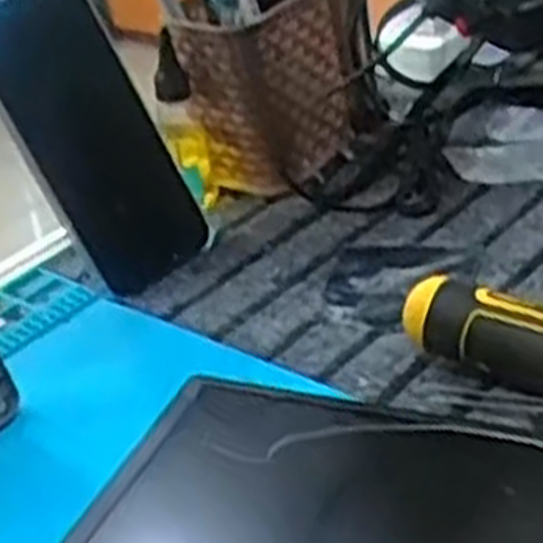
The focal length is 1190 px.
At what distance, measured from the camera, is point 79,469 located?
53.8cm

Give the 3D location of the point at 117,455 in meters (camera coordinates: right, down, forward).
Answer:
(-0.070, 0.083, 0.544)

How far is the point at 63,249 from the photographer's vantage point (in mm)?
680

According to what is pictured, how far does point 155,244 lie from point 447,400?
0.21 metres

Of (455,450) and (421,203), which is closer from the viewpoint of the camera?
(455,450)

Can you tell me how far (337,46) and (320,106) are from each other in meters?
0.04

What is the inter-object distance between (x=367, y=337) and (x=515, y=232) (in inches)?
4.60

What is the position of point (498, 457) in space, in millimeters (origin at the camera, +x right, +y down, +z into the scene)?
(93, 77, 484)

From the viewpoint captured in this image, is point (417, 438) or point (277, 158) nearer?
point (417, 438)

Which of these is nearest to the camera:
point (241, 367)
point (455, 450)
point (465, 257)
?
point (455, 450)

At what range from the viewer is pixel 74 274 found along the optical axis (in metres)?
0.67

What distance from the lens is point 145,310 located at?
2.101 feet

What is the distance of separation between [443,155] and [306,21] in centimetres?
11.2

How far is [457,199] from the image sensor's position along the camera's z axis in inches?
27.21

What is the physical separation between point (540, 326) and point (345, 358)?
11.0 cm

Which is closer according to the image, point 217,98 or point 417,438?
point 417,438

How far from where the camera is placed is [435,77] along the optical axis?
826 millimetres

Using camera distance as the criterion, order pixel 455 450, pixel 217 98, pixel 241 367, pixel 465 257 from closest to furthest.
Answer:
1. pixel 455 450
2. pixel 241 367
3. pixel 465 257
4. pixel 217 98

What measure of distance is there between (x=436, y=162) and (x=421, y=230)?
0.07 meters

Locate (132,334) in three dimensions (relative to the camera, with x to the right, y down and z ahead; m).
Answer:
(-0.070, 0.033, 0.620)

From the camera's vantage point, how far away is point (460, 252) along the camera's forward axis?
25.18 inches

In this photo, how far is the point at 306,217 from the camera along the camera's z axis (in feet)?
2.29

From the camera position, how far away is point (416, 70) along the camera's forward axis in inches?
32.96
